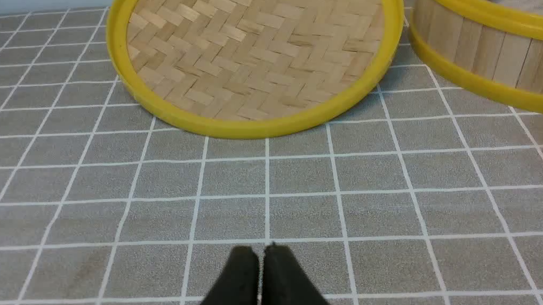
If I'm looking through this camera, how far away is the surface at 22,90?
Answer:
43.0 cm.
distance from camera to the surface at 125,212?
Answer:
31.3 cm.
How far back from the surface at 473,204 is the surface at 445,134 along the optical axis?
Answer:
5.3 cm.
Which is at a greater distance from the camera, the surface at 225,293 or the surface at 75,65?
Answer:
The surface at 75,65.
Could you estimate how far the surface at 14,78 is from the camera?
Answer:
44.5 cm.
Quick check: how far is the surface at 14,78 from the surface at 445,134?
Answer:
38.3 cm.
